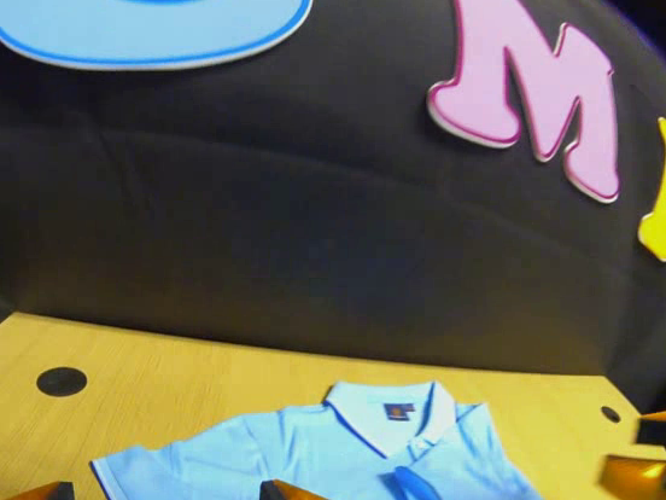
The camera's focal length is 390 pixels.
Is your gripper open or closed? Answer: It looks open
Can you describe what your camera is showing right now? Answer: A light blue collared shirt lies on a wooden table in front of a black backdrop decorated with large colourful letters.
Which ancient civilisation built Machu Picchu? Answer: The Inca
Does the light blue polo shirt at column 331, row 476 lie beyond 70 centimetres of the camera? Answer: no
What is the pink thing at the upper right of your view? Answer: A large letter M
